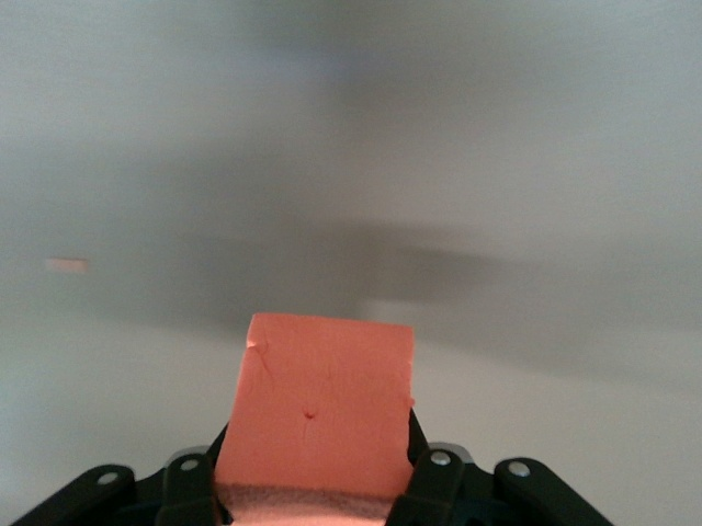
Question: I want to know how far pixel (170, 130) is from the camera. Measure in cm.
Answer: 21.2 cm

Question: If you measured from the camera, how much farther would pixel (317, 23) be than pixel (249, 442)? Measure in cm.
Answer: 5.2 cm

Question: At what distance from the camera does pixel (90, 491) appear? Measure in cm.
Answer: 10.0 cm

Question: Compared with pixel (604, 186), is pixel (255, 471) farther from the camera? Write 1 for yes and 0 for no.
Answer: 0

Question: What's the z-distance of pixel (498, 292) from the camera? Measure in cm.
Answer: 21.9 cm

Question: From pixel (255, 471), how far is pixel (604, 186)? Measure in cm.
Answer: 17.1 cm

